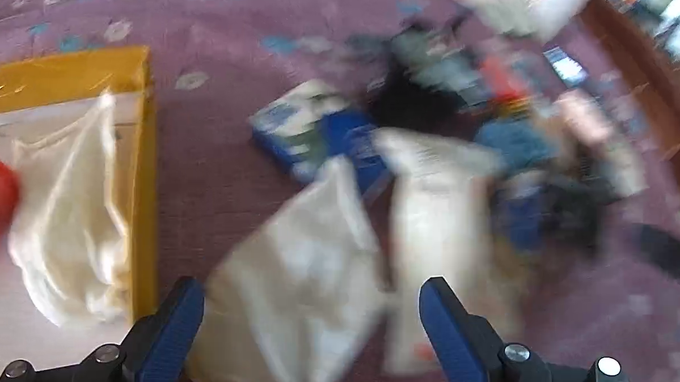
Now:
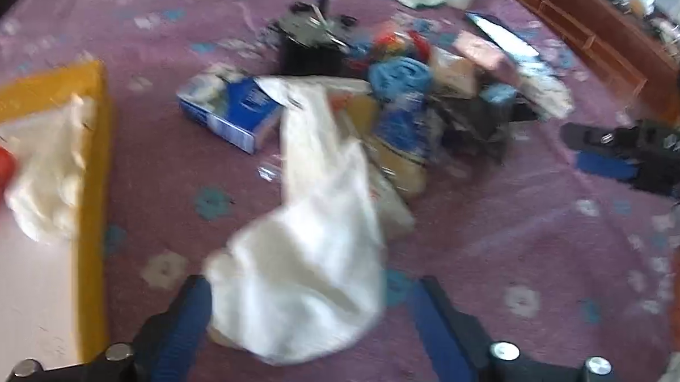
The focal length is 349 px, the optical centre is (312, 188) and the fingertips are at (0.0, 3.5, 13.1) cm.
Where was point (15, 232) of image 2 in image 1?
[24, 301]
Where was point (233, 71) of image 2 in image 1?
[327, 96]
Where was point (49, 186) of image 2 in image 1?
[73, 245]
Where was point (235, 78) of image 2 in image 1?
[331, 108]
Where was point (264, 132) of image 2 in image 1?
[369, 200]
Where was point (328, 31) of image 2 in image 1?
[448, 73]
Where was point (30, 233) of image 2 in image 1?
[49, 314]
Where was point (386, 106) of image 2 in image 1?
[502, 185]
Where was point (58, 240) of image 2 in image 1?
[92, 325]
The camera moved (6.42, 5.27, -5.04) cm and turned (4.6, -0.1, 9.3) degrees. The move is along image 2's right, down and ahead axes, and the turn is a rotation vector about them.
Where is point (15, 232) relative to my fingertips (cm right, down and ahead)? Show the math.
In image 1: (24, 301)
Lens distortion: too large to triangulate
Depth ≈ 16.6 cm
Right of the camera ≈ -19.6 cm
Down from the camera ≈ 2.9 cm
From the fingertips = (right, down, depth) - fingertips = (-19.6, 2.9, 16.6) - (0.0, 3.5, 13.1) = (-19.6, -0.6, 3.5) cm
Is that point where the fingertips would close? no
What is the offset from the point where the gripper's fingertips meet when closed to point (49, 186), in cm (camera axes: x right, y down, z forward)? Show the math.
In image 1: (73, 245)
Lens distortion: too large to triangulate
Depth ≈ 17.3 cm
Right of the camera ≈ -16.4 cm
Down from the camera ≈ -0.2 cm
From the fingertips = (right, down, depth) - fingertips = (-16.4, -0.2, 17.3) - (0.0, 3.5, 13.1) = (-16.4, -3.7, 4.2) cm
Is that point where the fingertips would close? no
